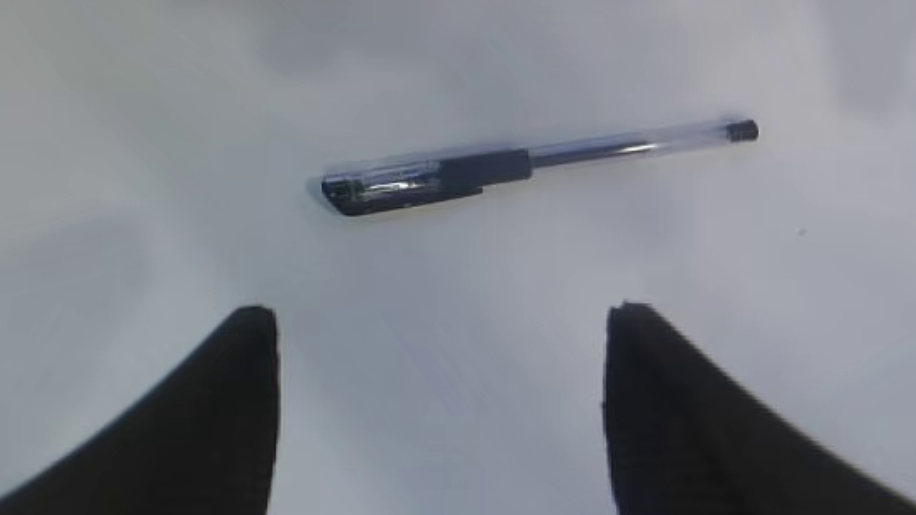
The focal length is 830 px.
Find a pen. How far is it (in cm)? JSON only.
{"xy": [388, 185], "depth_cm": 26.4}
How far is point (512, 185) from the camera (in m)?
0.276
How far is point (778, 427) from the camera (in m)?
0.085
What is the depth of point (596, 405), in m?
0.273
